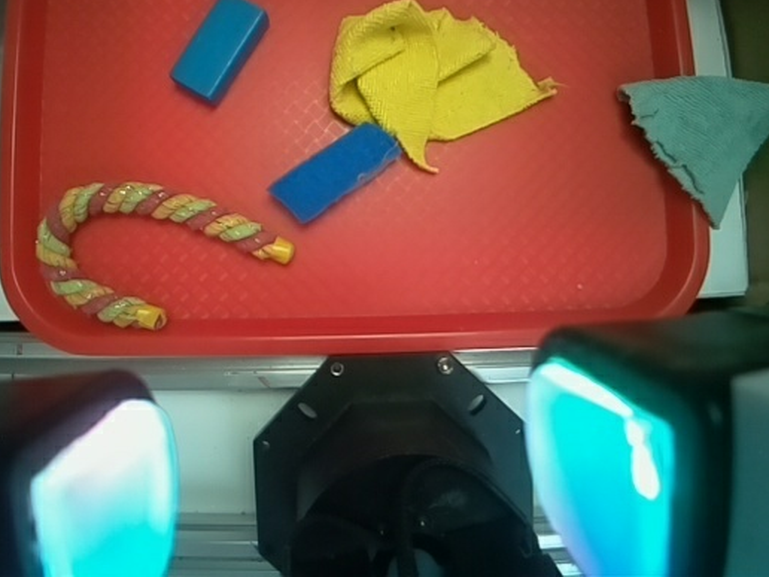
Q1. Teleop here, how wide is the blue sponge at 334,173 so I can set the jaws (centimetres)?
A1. Approximately 2.9 centimetres.

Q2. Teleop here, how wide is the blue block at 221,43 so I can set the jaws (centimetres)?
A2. Approximately 3.2 centimetres.

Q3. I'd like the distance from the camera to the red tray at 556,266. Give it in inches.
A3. Approximately 11.3 inches.

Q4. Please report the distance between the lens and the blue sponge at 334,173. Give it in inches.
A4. Approximately 10.6 inches.

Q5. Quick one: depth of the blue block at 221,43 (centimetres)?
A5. Approximately 27.7 centimetres.

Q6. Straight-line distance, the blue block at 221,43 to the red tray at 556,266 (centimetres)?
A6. Approximately 23.3 centimetres.

